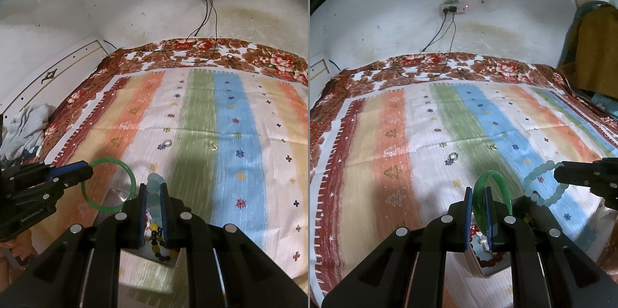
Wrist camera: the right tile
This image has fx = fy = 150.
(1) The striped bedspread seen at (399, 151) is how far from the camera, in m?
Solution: 0.336 m.
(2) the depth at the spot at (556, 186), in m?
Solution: 0.309 m.
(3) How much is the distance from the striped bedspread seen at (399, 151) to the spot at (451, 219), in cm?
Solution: 30.1 cm.
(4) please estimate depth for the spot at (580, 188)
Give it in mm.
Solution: 298 mm.
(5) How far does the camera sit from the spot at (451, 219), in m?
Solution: 0.080 m.
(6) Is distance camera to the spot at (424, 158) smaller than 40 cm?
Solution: Yes.
